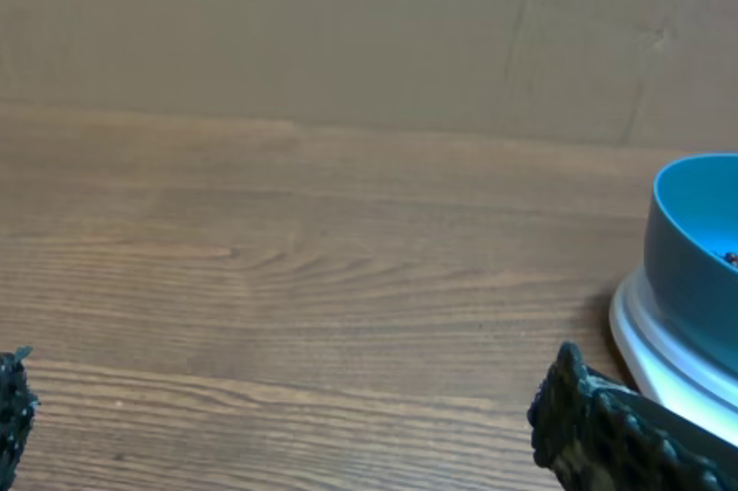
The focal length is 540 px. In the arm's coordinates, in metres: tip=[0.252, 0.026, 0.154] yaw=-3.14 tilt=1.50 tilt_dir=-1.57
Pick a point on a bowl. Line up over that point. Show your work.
Bowl: at (733, 285)
Spot straight below the gripper: below the picture
Error right in the picture ~ 0.196 m
Error up in the picture ~ 0.119 m
Picture right, in the arm's axes = (cos(yaw), sin(yaw)) = (cos(-3.14), sin(-3.14)) = (-1.000, -0.002)
Picture up, in the arm's axes = (-sin(yaw), cos(yaw)) = (0.002, -1.000)
Move = error right * picture right + error up * picture up = 0.196 * (-1.000, -0.002) + 0.119 * (0.002, -1.000) = (-0.196, -0.119) m
Goal = tip + move = (0.252, 0.026) + (-0.196, -0.119) = (0.056, -0.093) m
Distance to move = sqrt((-0.196)**2 + (-0.119)**2) = 0.229 m
Lined up to begin with (within 0.02 m)? 0.229 >= 0.02, so no
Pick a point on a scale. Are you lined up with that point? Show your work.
Scale: at (682, 376)
Spot straight below the gripper: below the picture
Error right in the picture ~ 0.208 m
Error up in the picture ~ 0.128 m
Picture right, in the arm's axes = (cos(yaw), sin(yaw)) = (cos(-3.14), sin(-3.14)) = (-1.000, -0.002)
Picture up, in the arm's axes = (-sin(yaw), cos(yaw)) = (0.002, -1.000)
Move = error right * picture right + error up * picture up = 0.208 * (-1.000, -0.002) + 0.128 * (0.002, -1.000) = (-0.208, -0.128) m
Goal = tip + move = (0.252, 0.026) + (-0.208, -0.128) = (0.044, -0.102) m
Distance to move = sqrt((-0.208)**2 + (-0.128)**2) = 0.244 m
Lined up (within 0.02 m)? 0.244 >= 0.02, so no
